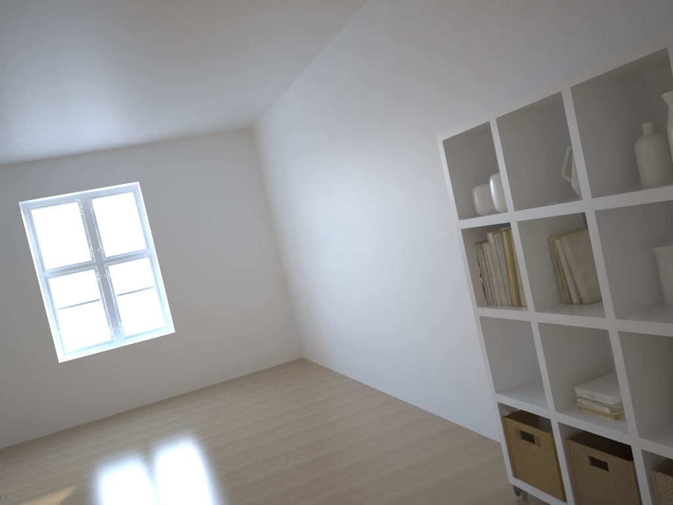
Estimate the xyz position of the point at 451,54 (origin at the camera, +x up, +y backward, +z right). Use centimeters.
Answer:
(107, -301, 59)

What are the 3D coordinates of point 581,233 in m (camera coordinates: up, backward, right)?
(0.11, -2.28, 0.96)

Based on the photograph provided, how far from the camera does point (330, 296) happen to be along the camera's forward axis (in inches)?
221

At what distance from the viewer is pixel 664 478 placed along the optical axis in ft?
6.27

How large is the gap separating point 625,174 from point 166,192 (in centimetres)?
539

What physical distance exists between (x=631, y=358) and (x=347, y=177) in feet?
9.70

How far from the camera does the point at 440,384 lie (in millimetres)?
3935

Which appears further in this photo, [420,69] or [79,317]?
[79,317]

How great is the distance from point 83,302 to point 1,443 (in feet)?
5.23

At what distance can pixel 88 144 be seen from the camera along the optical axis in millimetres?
5834

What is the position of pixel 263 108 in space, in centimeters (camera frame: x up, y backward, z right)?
(157, -599, -75)

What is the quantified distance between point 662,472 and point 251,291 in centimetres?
530

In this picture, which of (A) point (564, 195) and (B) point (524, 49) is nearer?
(A) point (564, 195)

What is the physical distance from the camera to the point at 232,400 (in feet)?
18.8

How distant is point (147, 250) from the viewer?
6636 millimetres

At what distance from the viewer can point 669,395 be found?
2014 mm

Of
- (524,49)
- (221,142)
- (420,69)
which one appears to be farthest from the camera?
(221,142)

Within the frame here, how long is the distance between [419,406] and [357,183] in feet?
5.70

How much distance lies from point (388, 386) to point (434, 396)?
0.79 meters

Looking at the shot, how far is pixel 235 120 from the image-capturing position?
6249 millimetres

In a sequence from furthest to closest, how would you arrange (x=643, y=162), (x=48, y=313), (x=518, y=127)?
(x=48, y=313) → (x=518, y=127) → (x=643, y=162)

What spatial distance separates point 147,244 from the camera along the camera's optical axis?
6637 millimetres

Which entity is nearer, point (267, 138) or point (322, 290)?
point (322, 290)
